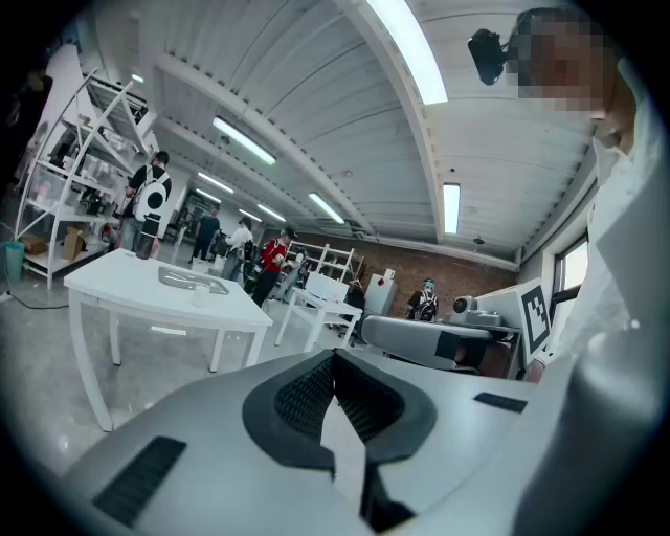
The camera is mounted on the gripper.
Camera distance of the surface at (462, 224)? about 2639 millimeters
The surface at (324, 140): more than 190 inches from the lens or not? no
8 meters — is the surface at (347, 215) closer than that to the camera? yes
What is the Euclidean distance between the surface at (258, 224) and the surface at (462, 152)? about 6719 millimeters
